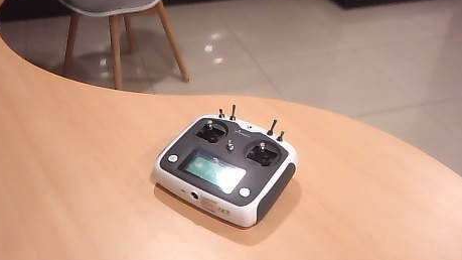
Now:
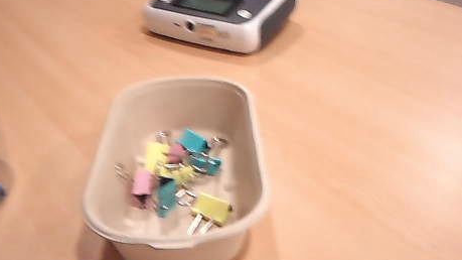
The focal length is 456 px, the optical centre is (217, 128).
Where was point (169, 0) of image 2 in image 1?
[177, 161]
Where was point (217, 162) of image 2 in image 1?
out of view
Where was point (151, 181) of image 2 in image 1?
out of view
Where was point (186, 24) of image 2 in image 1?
[191, 193]
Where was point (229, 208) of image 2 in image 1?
out of view
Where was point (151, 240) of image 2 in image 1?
out of view
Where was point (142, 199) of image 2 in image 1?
out of view
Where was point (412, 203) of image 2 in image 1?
out of view
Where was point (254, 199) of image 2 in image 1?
out of view
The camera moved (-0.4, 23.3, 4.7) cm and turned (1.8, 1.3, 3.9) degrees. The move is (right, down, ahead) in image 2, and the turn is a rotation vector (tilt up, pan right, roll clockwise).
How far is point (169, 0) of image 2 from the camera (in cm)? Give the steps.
Match in image 1: (177, 161)
Lens distortion: small
Corrected for the turn = (177, 161) rotated by (-1.8, -1.3, -3.9) degrees = (169, 179)
Shift in y = 179 - 0 = 179 px
Pixels from centre = 179 - 128 = 51 px
Depth = (focal length * move down - pixels from centre * move ahead) / shift = (456 * 23.3 - 51 * 4.7) / 179 = (10624.8 - 239.7) / 179 = 10385.1 / 179 = 58.0 cm
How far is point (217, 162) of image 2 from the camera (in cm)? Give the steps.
Match in image 1: out of view, so can't triangulate
Estimated depth ~ 37.0 cm
